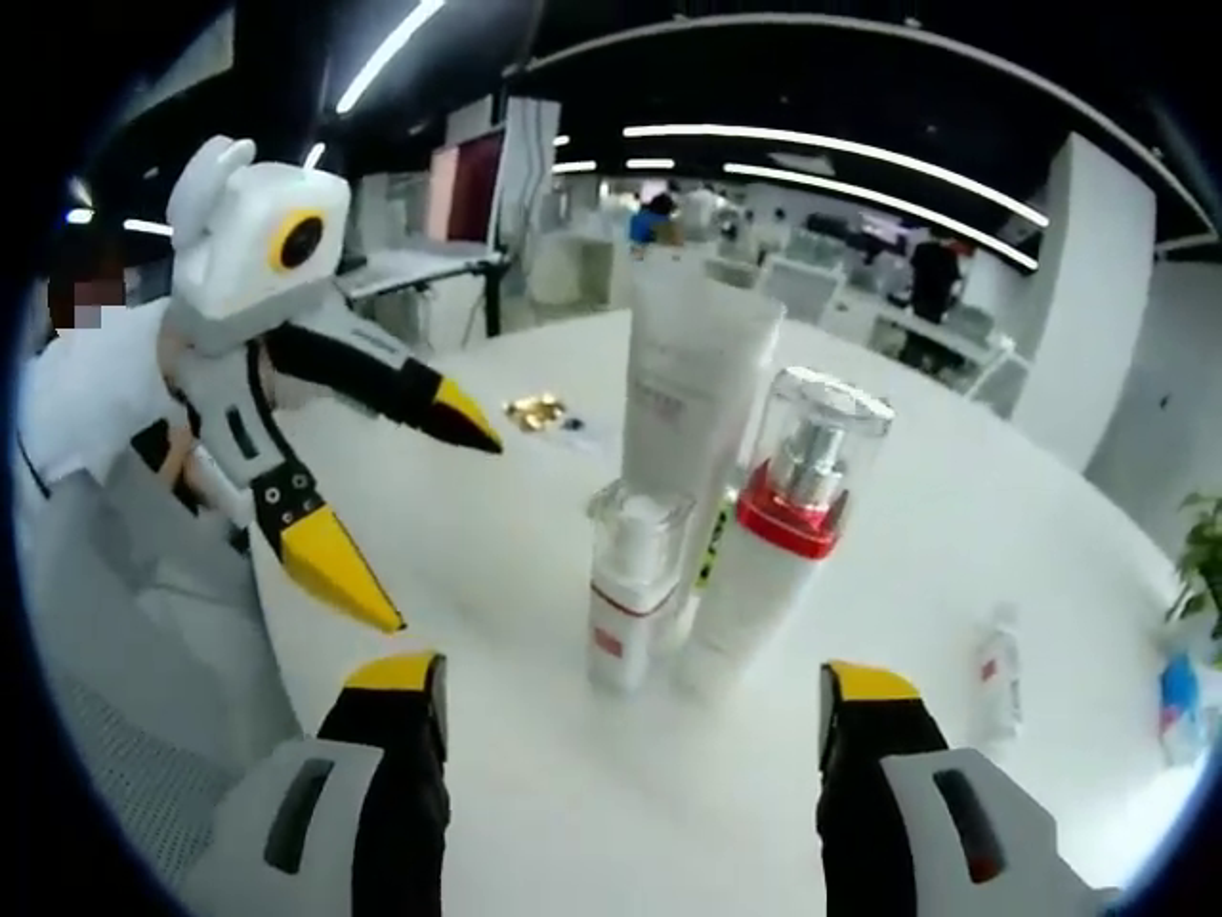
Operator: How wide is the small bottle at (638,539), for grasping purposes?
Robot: 1.2 in.
